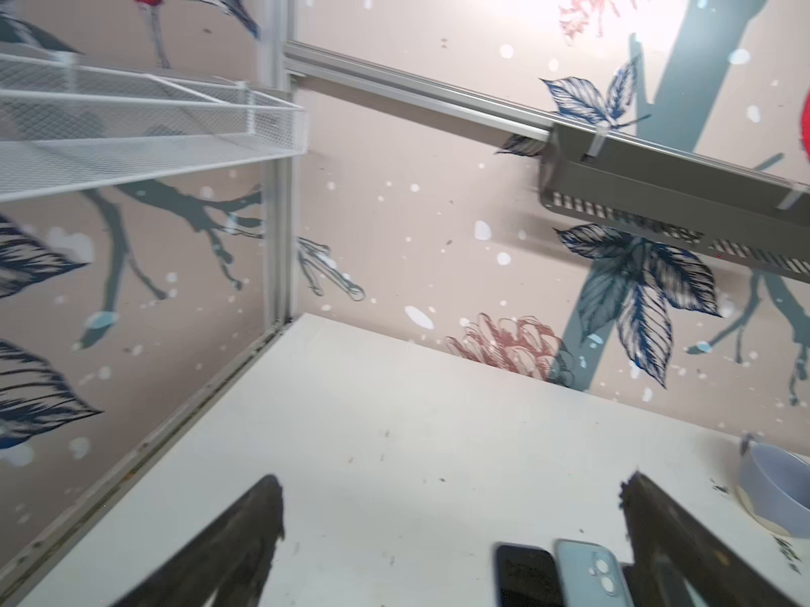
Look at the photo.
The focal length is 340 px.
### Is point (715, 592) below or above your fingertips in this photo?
below

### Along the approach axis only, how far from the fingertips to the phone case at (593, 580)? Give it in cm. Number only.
15.0

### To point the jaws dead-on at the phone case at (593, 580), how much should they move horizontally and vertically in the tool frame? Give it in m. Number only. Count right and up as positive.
[+0.165, -0.360]

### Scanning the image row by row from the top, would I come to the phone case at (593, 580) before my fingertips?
no

